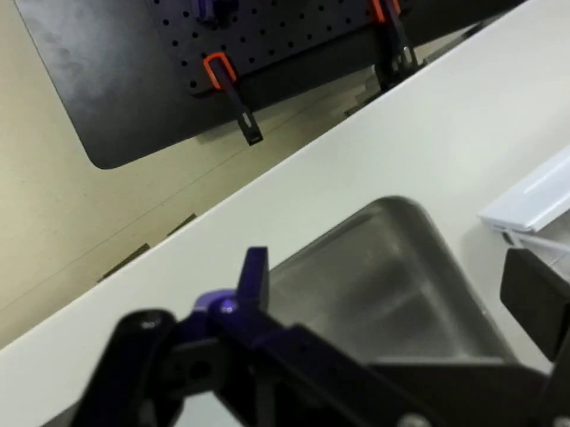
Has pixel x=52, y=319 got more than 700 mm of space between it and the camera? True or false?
false
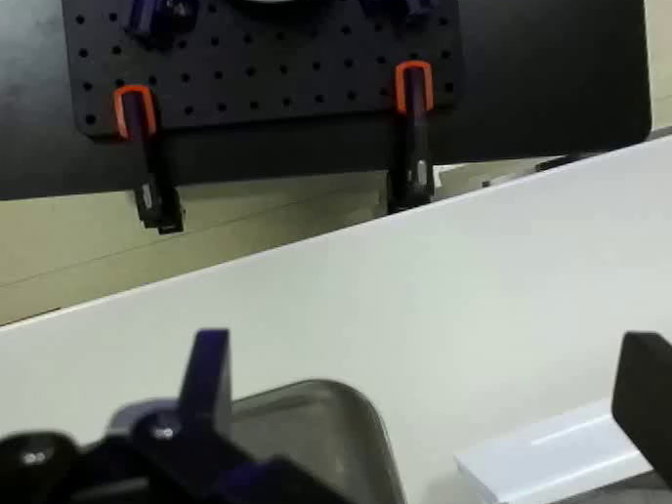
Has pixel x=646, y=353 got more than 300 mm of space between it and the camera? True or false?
false
